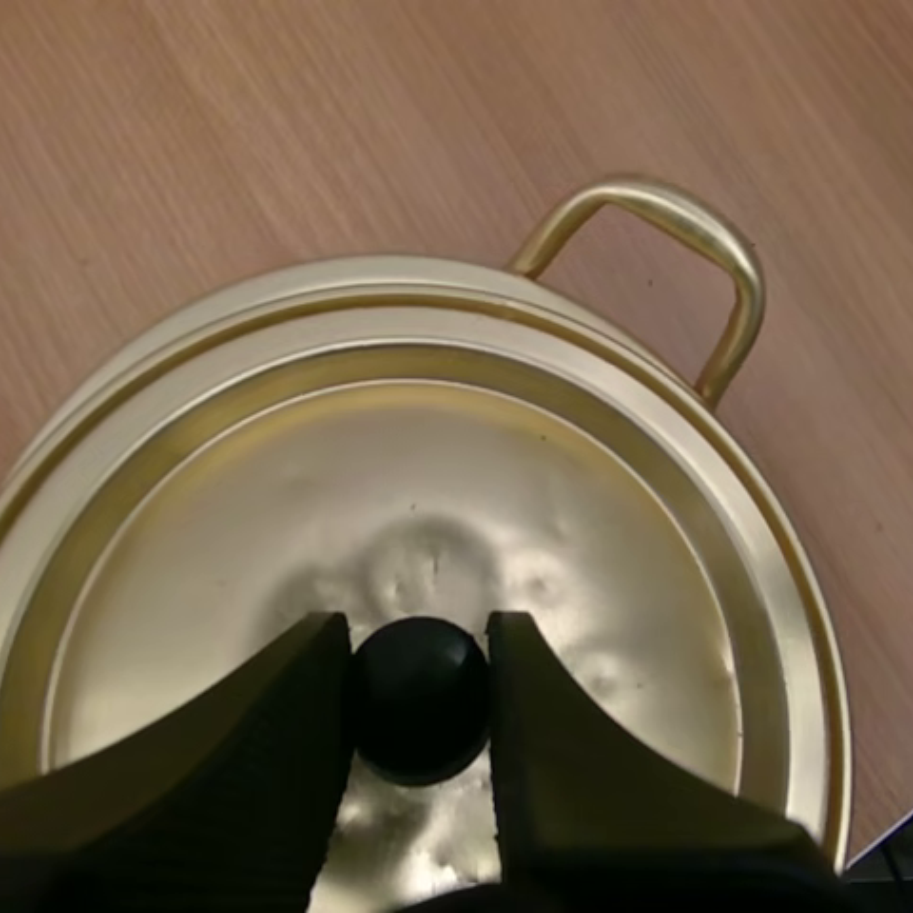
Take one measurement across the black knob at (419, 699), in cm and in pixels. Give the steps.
Physical size ≈ 2.7 cm
Edge pixels: (419, 617), (419, 786)
Size in pixels = 786 - 617 = 169 px
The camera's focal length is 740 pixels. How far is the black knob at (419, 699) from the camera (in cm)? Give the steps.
Distance from the camera = focal length * physical size / size in pixels = 740 * 2.7 / 169 = 11.8 cm
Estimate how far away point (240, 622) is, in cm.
14.4
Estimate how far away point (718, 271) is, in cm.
25.4
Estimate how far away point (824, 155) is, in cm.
27.2
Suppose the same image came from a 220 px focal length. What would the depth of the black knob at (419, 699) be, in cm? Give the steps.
Distance from the camera = focal length * physical size / size in pixels = 220 * 2.7 / 169 = 3.5 cm
